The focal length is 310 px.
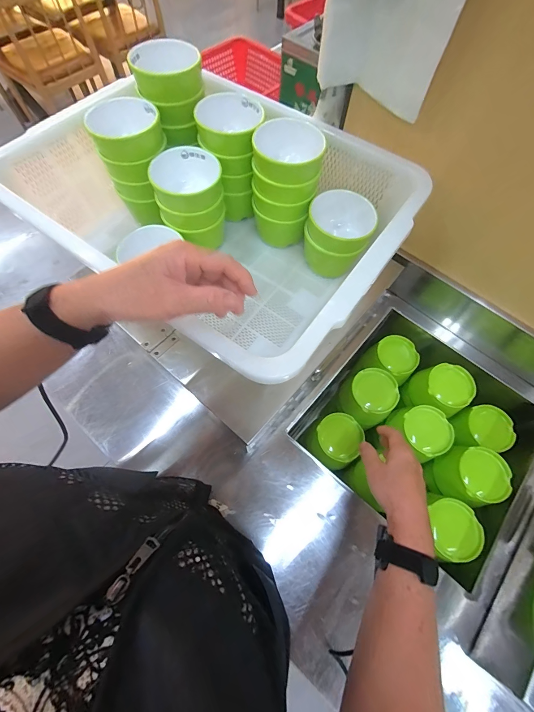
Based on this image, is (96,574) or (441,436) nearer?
(96,574)

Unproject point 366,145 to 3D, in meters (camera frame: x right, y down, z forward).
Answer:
(0.154, -0.325, 0.476)

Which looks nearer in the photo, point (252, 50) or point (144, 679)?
point (144, 679)

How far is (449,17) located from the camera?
326mm

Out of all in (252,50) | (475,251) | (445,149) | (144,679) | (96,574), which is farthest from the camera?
(252,50)

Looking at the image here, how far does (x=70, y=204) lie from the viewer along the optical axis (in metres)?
0.541

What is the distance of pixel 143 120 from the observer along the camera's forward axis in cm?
50.0

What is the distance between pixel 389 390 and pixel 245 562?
416mm

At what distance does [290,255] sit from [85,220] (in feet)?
1.272

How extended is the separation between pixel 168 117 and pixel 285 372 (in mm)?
477

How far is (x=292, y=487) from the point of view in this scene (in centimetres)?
51.7

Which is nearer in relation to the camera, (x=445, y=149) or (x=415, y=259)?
(x=445, y=149)

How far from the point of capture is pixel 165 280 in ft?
0.826

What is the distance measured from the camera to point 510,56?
1.208ft

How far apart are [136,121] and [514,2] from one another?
50.6 centimetres

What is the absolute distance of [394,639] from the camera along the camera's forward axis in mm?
284

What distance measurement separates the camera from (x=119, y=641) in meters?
0.156

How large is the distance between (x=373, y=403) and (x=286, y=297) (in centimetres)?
26.6

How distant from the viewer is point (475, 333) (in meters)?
0.707

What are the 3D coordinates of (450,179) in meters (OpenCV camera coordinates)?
(0.295, -0.283, 0.495)

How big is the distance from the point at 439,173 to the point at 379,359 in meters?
0.349

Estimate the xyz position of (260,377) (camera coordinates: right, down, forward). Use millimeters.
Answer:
(-7, 23, 328)

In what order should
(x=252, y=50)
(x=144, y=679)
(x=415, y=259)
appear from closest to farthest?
(x=144, y=679) → (x=415, y=259) → (x=252, y=50)
